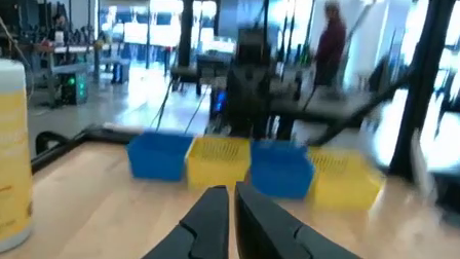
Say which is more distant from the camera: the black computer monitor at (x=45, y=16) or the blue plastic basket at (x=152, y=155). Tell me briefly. the black computer monitor
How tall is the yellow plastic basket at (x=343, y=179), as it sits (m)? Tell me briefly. Its top is 0.06 m up.
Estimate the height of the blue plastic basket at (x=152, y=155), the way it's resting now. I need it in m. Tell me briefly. It stands 0.06 m high.
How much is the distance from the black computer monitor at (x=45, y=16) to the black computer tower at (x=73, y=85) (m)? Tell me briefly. 1.12 m
